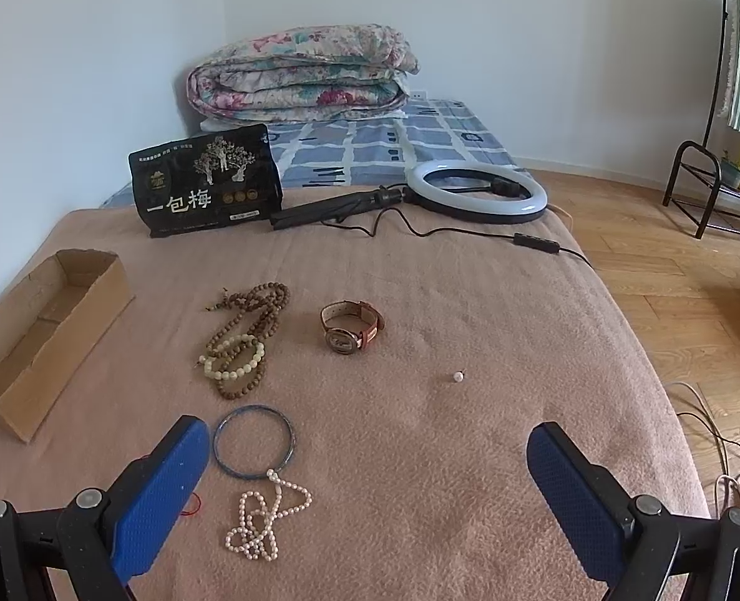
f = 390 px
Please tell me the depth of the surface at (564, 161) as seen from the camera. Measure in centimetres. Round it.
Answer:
164 centimetres.
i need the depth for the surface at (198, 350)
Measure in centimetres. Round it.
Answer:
37 centimetres.
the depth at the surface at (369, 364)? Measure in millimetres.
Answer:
352 millimetres.
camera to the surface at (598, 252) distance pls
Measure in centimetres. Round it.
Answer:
112 centimetres.
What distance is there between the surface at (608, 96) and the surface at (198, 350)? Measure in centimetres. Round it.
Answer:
196 centimetres.
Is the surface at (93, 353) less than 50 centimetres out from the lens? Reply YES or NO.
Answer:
YES.
